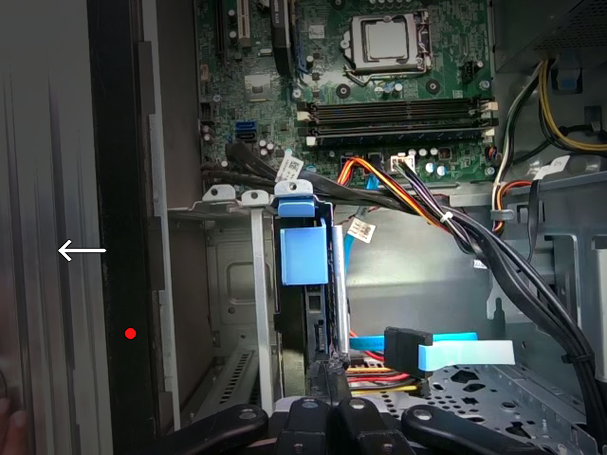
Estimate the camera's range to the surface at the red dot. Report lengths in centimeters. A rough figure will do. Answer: 15 cm.
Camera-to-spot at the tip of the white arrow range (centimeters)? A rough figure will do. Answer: 33 cm.
